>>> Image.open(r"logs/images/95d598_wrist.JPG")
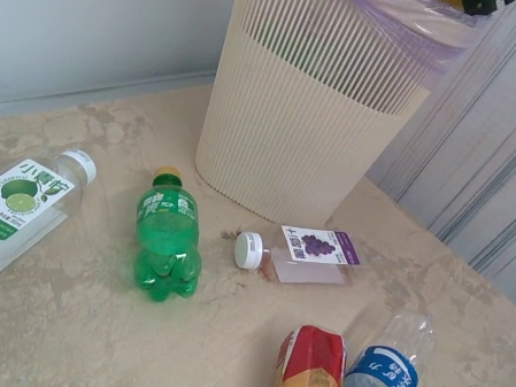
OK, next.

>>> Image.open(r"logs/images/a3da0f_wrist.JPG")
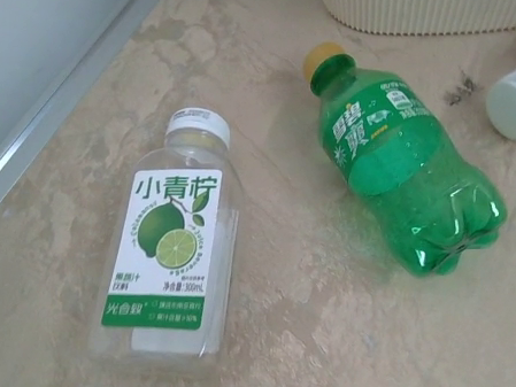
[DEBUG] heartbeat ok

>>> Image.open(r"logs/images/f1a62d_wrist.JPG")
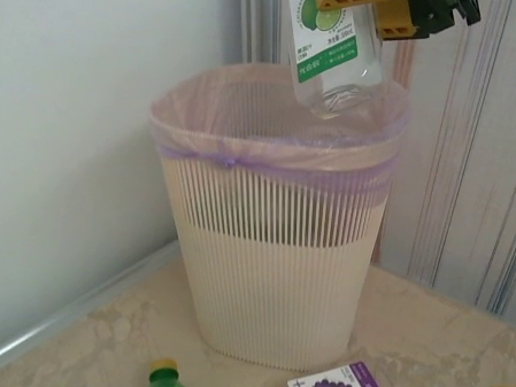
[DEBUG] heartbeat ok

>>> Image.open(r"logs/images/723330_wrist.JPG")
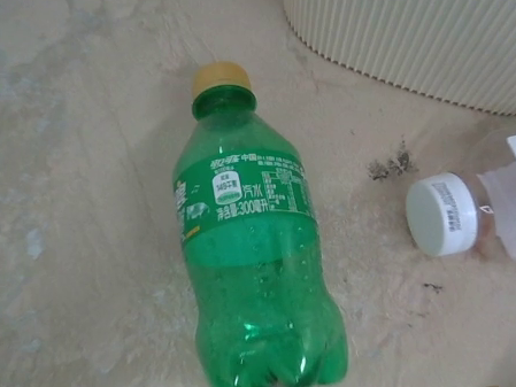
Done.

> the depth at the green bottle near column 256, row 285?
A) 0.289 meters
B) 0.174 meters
B)
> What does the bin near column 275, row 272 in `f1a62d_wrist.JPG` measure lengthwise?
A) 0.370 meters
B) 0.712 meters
A)
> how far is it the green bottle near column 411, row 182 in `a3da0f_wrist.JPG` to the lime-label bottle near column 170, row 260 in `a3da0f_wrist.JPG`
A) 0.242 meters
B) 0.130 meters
B)
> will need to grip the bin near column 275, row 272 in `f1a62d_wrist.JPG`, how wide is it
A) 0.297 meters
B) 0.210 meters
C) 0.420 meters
B)
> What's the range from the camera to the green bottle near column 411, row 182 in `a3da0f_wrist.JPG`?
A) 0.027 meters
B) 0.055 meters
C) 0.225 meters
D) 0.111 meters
C)
